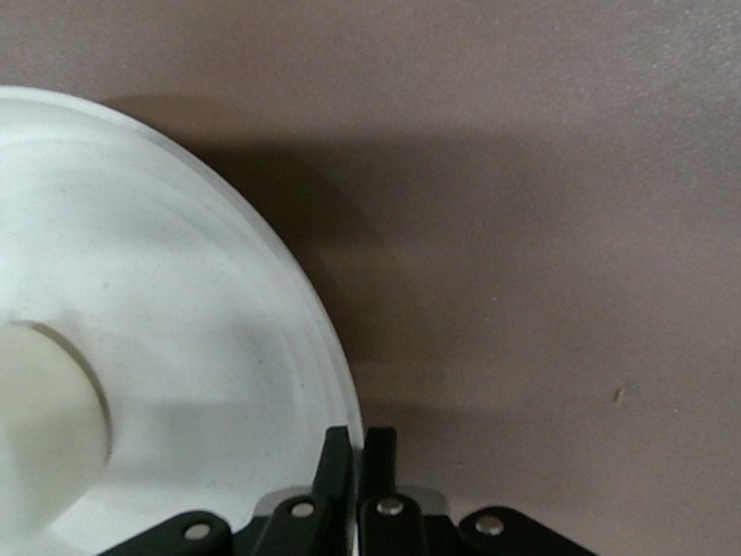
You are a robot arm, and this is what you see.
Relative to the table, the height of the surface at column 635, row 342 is 0.0 centimeters.
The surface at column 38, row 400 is 2.5 centimeters above the table.
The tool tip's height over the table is 1.7 centimeters.
